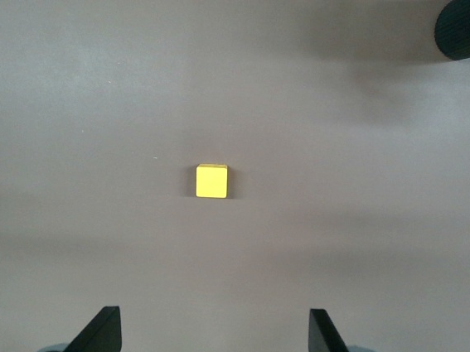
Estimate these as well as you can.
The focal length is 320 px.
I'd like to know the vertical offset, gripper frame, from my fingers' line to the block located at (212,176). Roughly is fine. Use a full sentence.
For the arm to point straight at the block located at (212,176), its up/down shift in the gripper's own frame is 57 mm up.
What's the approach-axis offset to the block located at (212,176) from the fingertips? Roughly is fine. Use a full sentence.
Ignoring sideways offset, the block located at (212,176) is ahead of the fingertips along the gripper's pointing direction by 366 mm.
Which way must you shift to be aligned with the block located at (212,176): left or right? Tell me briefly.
The block located at (212,176) lies to the gripper's left.
